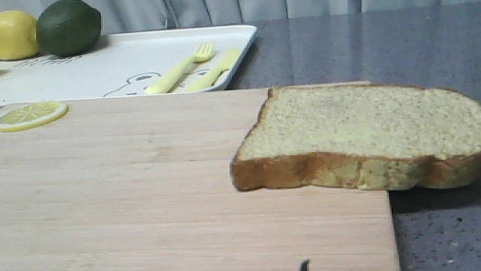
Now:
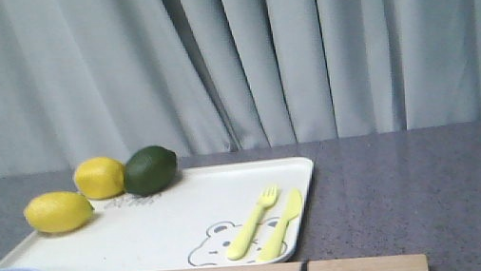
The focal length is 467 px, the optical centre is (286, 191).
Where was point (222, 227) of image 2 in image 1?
[146, 77]
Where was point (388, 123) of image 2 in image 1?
[342, 7]
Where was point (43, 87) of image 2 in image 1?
out of view
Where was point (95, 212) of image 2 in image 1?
[1, 68]
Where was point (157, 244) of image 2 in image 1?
[67, 90]
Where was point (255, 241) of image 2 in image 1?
[181, 86]
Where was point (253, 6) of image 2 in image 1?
out of view
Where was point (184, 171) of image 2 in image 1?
[110, 36]
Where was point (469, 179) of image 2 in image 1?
[423, 42]
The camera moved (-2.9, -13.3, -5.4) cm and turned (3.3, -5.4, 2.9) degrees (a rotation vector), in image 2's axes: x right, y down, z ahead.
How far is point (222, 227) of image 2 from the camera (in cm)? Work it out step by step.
Same point in image 1: (146, 77)
Lens distortion: small
With the camera's turn undone = (146, 77) rotated by (-3.3, 5.4, -2.9) degrees = (189, 113)
Parallax in y = 113 - 227 = -114 px
Pixels from centre = 113 - 191 = -78 px
Depth = (focal length × move down - pixels from centre × move ahead) / parallax = (467 × (-13.3) - (-78) × (-5.4)) / (-114) = (-6211.1 - 421.2) / (-114) = -6632.3 / (-114) = 58.2 cm
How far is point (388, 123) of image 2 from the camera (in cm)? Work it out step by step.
Same point in image 1: (342, 7)
Lens distortion: small
With the camera's turn undone = (342, 7) rotated by (-3.3, 5.4, -2.9) degrees = (377, 31)
Parallax in y = 31 - 123 = -92 px
Pixels from centre = 31 - 191 = -160 px
Depth = (focal length × move down - pixels from centre × move ahead) / parallax = (467 × (-13.3) - (-160) × (-5.4)) / (-92) = (-6211.1 - 864) / (-92) = -7075.1 / (-92) = 76.9 cm
